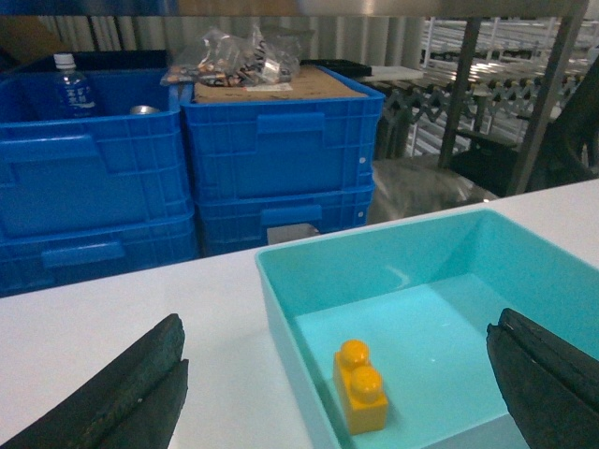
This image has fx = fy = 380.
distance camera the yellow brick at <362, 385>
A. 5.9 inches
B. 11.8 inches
B.
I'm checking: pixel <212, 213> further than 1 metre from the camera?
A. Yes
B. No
B.
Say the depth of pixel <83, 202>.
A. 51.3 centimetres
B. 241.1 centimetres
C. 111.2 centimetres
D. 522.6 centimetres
A.
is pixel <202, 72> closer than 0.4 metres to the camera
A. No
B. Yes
A.
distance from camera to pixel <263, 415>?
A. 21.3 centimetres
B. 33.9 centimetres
B.
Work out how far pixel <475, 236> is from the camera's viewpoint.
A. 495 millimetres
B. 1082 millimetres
A.
